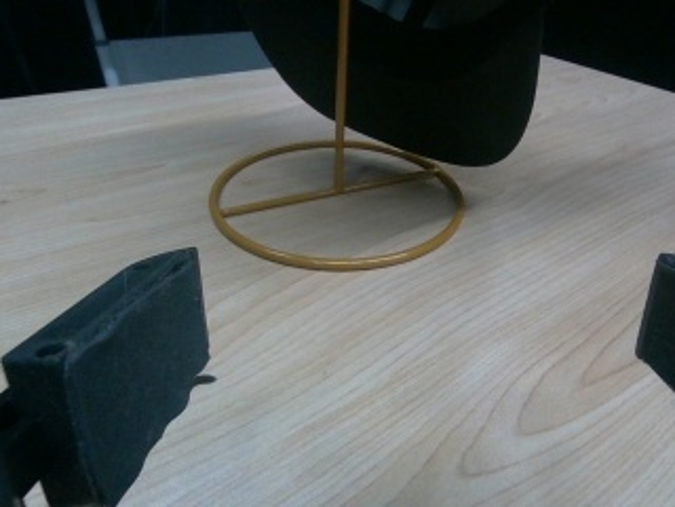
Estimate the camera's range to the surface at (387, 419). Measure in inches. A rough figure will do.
Roughly 7 inches.
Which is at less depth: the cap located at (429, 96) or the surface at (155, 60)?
The cap located at (429, 96).
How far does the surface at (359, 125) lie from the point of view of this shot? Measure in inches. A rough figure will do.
Roughly 12 inches.
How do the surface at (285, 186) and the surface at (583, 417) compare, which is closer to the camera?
The surface at (583, 417).
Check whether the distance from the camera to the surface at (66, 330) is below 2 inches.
No.
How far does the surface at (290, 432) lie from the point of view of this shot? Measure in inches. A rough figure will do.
Roughly 6 inches.
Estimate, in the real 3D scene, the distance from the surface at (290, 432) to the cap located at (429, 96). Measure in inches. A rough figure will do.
Roughly 7 inches.
